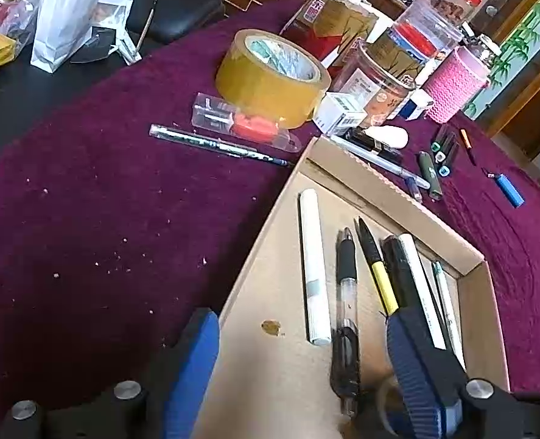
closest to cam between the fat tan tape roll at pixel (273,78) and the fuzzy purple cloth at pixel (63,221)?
the fuzzy purple cloth
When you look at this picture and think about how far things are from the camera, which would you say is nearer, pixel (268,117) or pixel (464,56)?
pixel (268,117)
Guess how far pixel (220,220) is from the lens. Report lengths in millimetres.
approximately 247 millimeters
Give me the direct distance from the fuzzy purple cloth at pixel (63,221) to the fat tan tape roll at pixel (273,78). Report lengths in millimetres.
approximately 212 millimeters
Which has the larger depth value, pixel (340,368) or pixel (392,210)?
pixel (392,210)
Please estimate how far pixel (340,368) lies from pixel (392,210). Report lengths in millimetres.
approximately 161 millimeters
